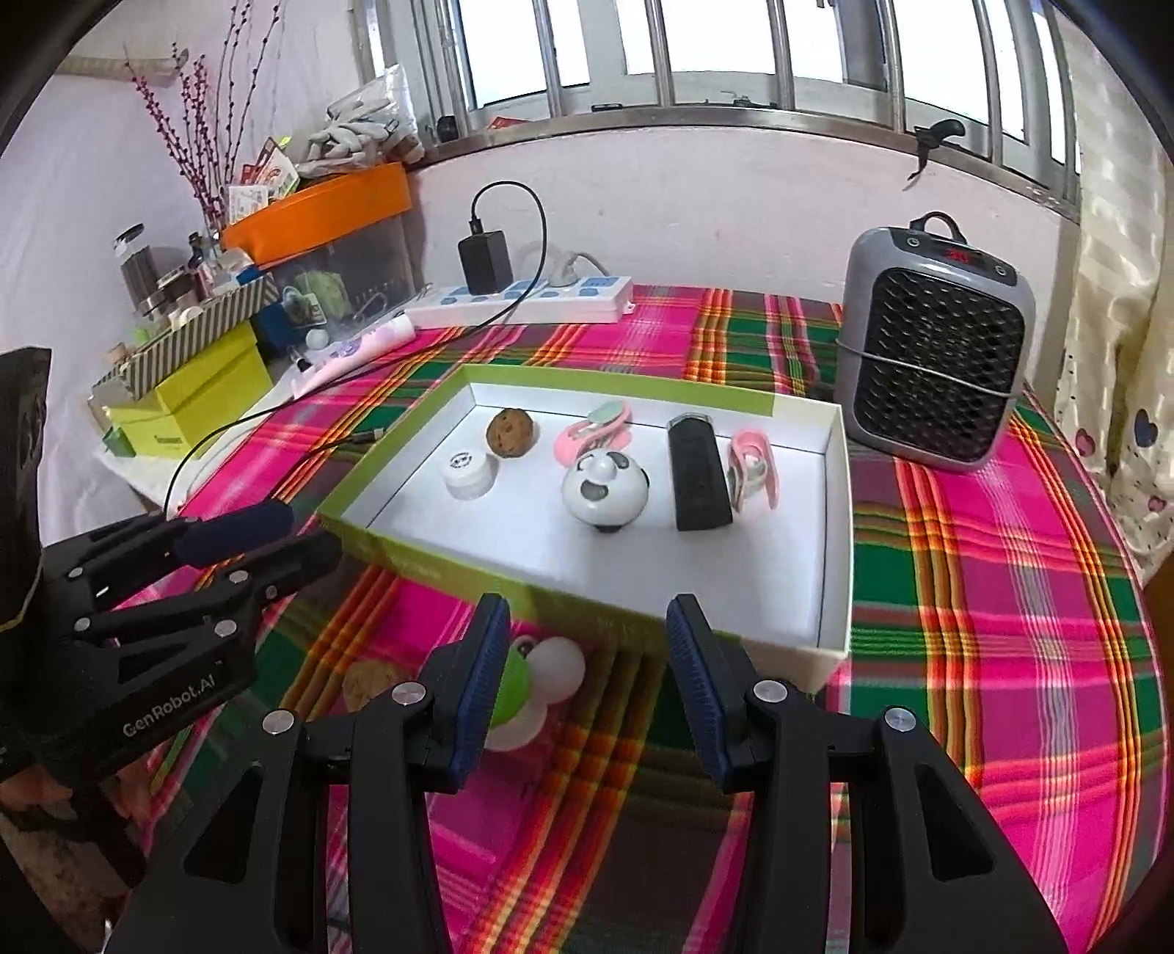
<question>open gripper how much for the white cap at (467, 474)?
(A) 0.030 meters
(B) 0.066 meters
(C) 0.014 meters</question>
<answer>A</answer>
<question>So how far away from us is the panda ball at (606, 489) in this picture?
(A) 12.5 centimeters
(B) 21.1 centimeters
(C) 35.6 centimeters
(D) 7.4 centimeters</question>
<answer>B</answer>
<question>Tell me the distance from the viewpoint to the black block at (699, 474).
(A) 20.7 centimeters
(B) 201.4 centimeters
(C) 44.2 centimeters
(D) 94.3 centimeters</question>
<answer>A</answer>
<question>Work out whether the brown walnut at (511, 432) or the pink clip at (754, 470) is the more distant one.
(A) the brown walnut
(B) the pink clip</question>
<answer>A</answer>
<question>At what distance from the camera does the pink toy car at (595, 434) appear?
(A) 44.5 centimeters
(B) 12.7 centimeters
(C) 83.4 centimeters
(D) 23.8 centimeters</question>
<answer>D</answer>
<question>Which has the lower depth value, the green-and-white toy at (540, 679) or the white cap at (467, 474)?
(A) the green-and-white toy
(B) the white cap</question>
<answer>A</answer>
